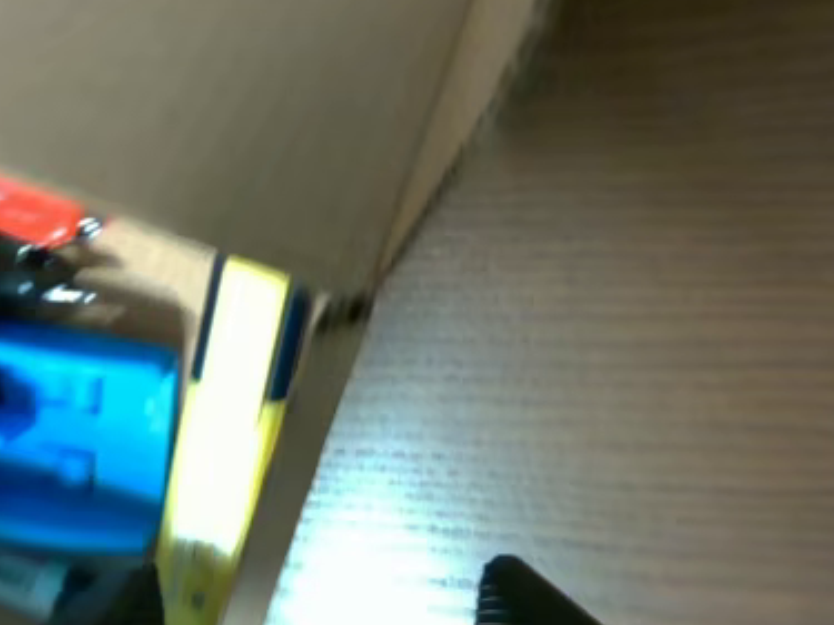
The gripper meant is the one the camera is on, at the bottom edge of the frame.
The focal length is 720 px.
Depth-wise, along the approach, the yellow marker near <259, 308> lies in front of the fingers by 8 cm.
In the wrist camera image, pointing straight at the yellow marker near <259, 308> requires the gripper to move up.
